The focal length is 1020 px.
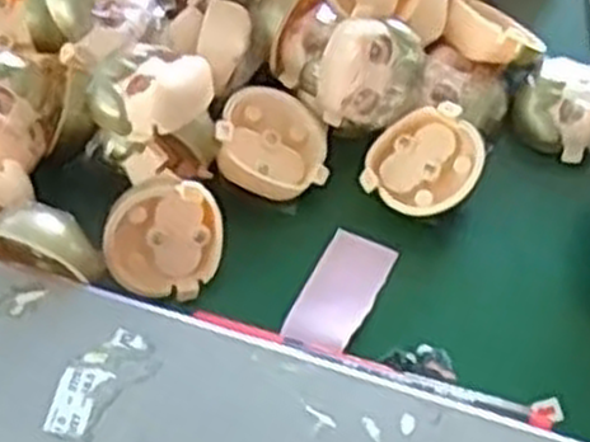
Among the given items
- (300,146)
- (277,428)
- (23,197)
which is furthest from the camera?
(300,146)

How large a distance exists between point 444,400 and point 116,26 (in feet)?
0.659

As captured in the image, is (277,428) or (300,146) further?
(300,146)

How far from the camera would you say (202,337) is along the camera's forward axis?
0.377 meters

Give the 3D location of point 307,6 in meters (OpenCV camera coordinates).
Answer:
(0.005, -0.096, 0.462)

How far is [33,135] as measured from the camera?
42.5 centimetres

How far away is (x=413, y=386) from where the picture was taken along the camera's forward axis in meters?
0.384

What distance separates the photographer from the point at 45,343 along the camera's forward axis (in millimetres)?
375

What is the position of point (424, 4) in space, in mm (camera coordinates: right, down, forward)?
(57, -96, 456)

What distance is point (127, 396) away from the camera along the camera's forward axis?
0.368 meters

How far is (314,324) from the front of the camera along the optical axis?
1.357 feet

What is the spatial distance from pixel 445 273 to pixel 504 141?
0.081m

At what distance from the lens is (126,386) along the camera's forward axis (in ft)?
1.212

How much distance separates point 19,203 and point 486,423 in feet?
0.650

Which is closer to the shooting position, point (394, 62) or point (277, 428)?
point (277, 428)

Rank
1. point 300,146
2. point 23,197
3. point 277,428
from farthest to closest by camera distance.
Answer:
point 300,146, point 23,197, point 277,428

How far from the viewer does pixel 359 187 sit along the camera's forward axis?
441mm

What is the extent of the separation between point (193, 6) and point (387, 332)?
16.4 centimetres

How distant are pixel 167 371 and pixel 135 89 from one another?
0.365 ft

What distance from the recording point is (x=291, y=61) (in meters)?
0.454

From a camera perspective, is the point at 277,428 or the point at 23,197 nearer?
the point at 277,428

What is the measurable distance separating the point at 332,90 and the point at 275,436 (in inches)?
6.07

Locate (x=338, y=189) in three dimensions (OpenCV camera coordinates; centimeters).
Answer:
(1.9, -1.3, 44.3)
